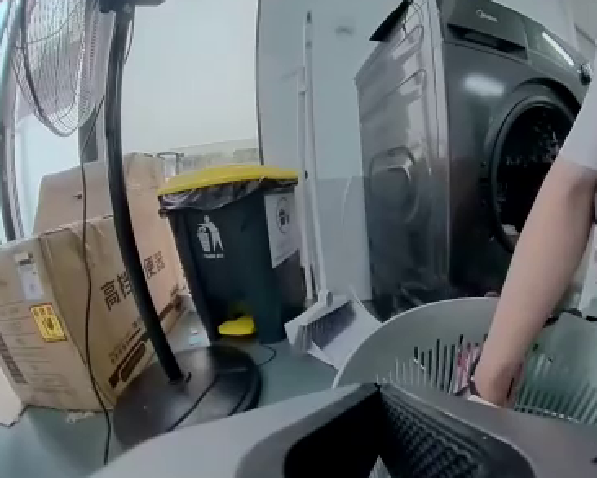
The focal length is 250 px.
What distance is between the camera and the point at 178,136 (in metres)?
1.267

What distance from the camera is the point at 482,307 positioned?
271mm

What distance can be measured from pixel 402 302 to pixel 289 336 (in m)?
0.371

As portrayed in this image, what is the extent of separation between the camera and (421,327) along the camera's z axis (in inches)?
11.20

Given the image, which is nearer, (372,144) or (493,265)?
(493,265)

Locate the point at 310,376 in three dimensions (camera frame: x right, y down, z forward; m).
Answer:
(0.016, 0.360, 0.609)

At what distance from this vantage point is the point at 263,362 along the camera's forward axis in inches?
27.43

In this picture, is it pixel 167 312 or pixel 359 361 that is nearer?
pixel 359 361

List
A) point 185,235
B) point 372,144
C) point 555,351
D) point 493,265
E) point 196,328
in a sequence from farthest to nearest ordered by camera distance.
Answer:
point 196,328 > point 185,235 > point 372,144 > point 493,265 > point 555,351

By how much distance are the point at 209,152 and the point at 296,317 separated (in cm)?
92.9

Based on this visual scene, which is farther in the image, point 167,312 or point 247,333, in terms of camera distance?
point 167,312

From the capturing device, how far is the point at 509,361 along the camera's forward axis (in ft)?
0.629

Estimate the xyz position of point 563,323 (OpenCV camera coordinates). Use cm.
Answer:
(33.2, 10.8, 18.6)

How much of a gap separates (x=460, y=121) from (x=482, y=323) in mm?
328

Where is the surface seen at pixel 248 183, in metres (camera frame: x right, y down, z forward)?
(-0.128, -0.139, 0.651)

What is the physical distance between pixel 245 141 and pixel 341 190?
0.670 m

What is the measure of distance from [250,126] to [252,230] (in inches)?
30.53

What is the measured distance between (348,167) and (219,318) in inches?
26.91

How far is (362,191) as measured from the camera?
840 millimetres

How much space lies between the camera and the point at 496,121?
0.325 m

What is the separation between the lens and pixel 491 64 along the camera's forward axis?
0.974ft

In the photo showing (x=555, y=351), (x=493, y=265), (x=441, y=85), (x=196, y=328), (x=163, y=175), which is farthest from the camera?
(x=163, y=175)

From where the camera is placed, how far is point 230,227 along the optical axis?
713 mm
